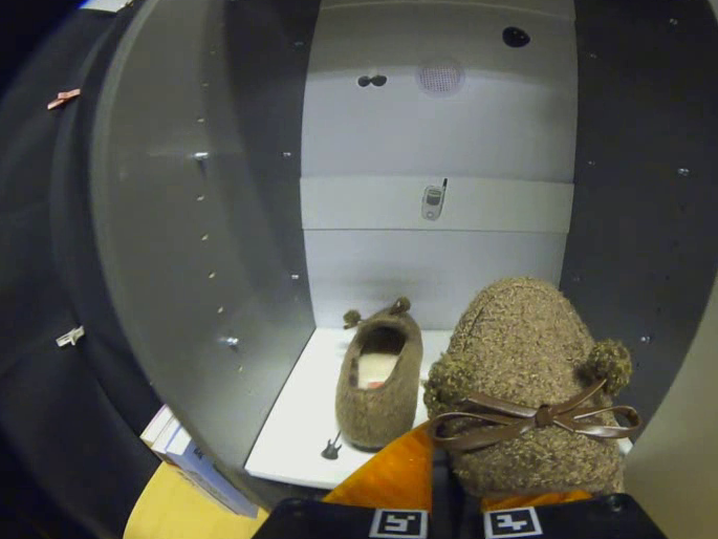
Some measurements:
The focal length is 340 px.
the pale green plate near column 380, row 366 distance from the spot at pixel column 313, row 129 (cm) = pale green plate not found
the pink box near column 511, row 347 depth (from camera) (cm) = not in this picture
farther from camera (the spot at pixel column 694, row 81 vs the white cabinet floor near column 294, row 430) = white cabinet floor near column 294, row 430
